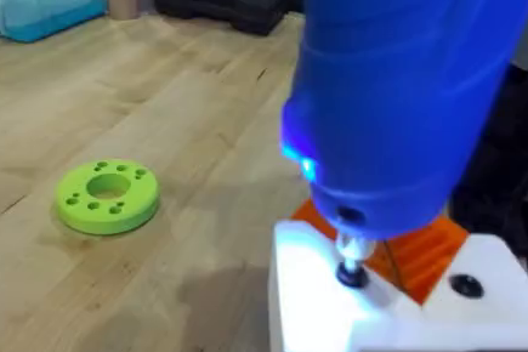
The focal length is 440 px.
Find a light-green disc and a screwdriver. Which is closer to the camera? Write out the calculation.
Light-green disc: pixel (107, 197), depth: about 41.1 cm
Screwdriver: pixel (403, 75), depth: about 11.2 cm
Comparison: 11.2 < 41.1
Closer to the camera: screwdriver
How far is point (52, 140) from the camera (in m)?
0.484
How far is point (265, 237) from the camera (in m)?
0.402
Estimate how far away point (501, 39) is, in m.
0.114
